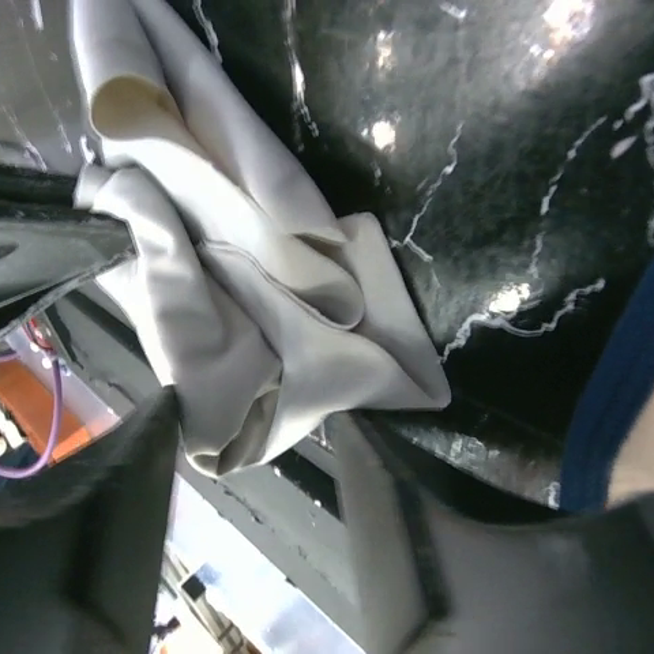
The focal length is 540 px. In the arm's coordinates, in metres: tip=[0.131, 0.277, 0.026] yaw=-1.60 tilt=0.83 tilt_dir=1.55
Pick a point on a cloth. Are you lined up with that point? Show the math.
Cloth: pixel (269, 305)
Where the gripper would land if lowered straight down: (253, 402)
Offset right in the image ≈ -0.005 m (measured in the arm's xy plane; from this camera angle, the point appears right of the landing spot)
Offset up in the image ≈ 0.028 m
Image right, in the arm's axes = (cos(yaw), sin(yaw)) = (cos(-1.60), sin(-1.60)) = (-0.029, -1.000)
Image up, in the arm's axes = (-sin(yaw), cos(yaw)) = (1.000, -0.029)
Move = offset right × image right + offset up × image up = -0.005 × (-0.029, -1.000) + 0.028 × (1.000, -0.029) = (0.028, 0.004) m
New position = tip + move = (0.131, 0.277) + (0.028, 0.004) = (0.159, 0.281) m
Length of the move = √(0.028² + 0.004²) = 0.028 m
Lined up (within 0.02 m)? 0.028 ≥ 0.02, so no
